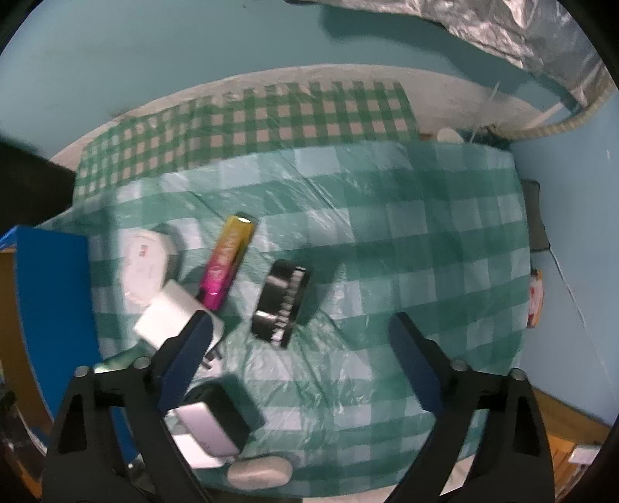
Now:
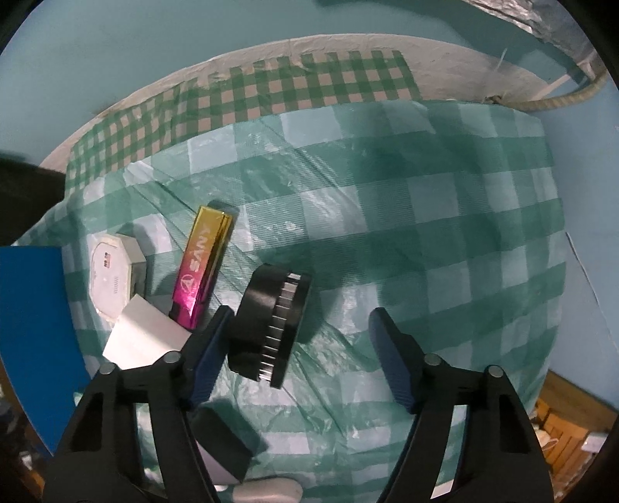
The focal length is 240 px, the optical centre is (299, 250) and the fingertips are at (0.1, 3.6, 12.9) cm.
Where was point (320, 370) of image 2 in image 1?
[314, 348]
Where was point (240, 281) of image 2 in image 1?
[256, 274]
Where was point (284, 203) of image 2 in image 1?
[294, 218]
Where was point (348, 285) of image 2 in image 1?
[338, 281]
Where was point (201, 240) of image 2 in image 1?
[229, 241]
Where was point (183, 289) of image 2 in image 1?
[211, 278]
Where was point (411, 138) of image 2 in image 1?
[393, 173]
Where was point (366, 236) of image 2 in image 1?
[354, 246]
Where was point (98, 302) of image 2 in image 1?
[129, 286]
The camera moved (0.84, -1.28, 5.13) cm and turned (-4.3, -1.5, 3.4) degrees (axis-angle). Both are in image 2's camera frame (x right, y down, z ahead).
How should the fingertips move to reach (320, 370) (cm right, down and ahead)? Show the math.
Match in image 1: (314, 348)
Lens distortion: too large to triangulate
Depth by eye ~ 15.1 cm
Right of the camera ~ 1.4 cm
Down from the camera ~ 8.3 cm
Offset = (right, down, depth) - fingertips = (1.4, 8.3, 15.1) - (0.1, 3.6, 12.9) = (1.3, 4.7, 2.2) cm
Between the fingers? no
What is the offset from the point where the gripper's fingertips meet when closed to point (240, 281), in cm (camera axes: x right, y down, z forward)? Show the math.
Match in image 1: (256, 274)
Lens distortion: small
Corrected for the turn = (256, 274) rotated by (4.3, 1.5, -3.4) degrees = (264, 258)
Parallax in x = 264 - 240 = 24 px
Pixels from centre = 264 - 299 = -35 px
Depth = (focal length * move right - pixels from centre * move ahead) / parallax = (240 * 0.84 - (-35) * 5.13) / 24 = (201.6 - (-179.55)) / 24 = 381.15 / 24 = 15.9 cm
Right of the camera = (x - centre x) * depth / focal length = (240 - 299) * 15.9 / 240 = -3.9 cm
Down from the camera = (y - centre y) * depth / focal length = (281 - 250) * 15.9 / 240 = 2.1 cm
Offset = (right, down, depth) - fingertips = (-3.9, 2.1, 15.9) - (0.1, 3.6, 12.9) = (-4.0, -1.5, 3.0) cm
Between the fingers? no
